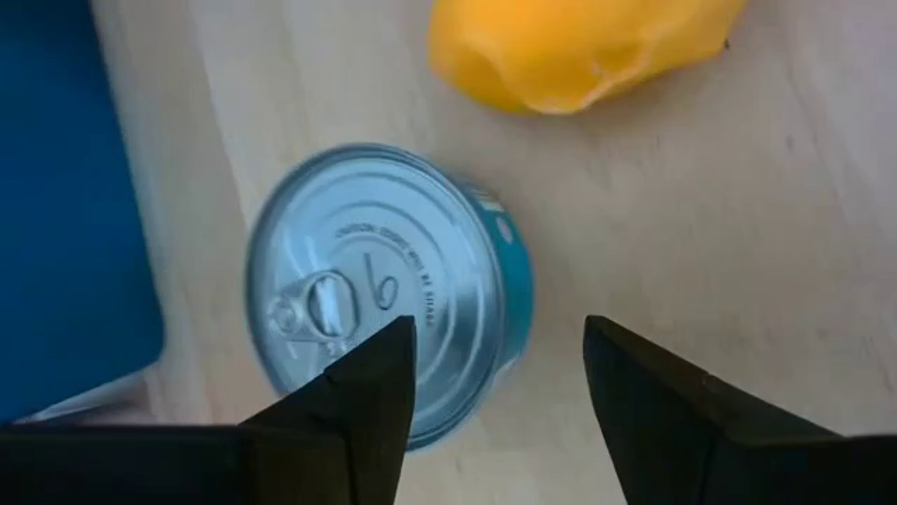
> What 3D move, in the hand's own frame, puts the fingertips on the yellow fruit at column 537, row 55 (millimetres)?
right by 8, up by 63, forward by 12
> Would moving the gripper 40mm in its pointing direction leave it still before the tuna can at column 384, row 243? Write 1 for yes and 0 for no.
0
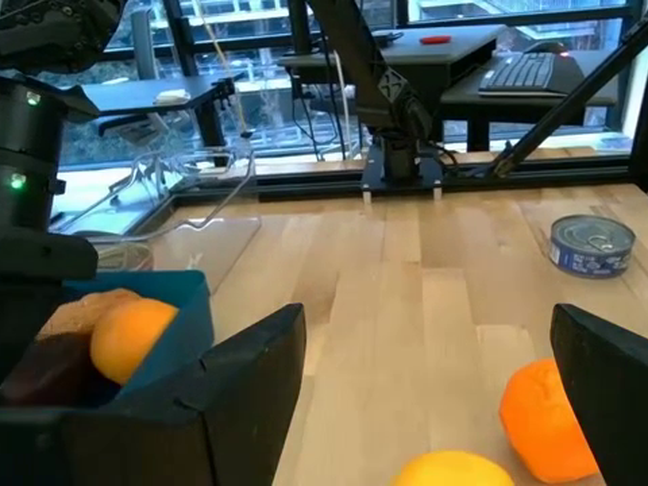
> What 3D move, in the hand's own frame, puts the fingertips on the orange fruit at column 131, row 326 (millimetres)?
left by 215, down by 125, forward by 211
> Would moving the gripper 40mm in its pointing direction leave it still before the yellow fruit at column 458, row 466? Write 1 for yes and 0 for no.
1
